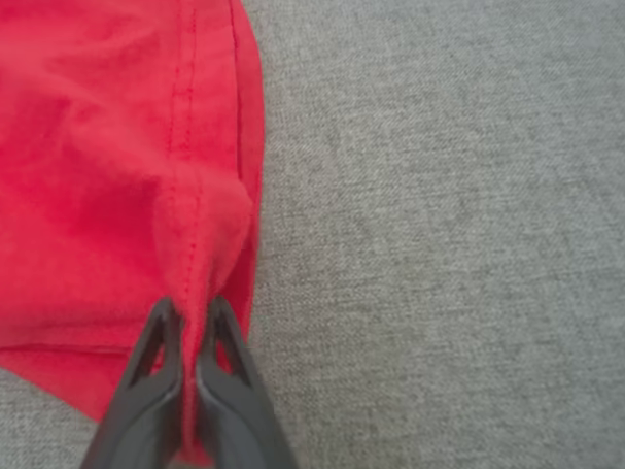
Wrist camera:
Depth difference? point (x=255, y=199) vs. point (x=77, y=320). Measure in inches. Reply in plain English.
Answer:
0.8 inches more distance.
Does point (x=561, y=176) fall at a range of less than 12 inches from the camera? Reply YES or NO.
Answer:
YES
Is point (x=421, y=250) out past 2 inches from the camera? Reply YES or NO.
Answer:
YES
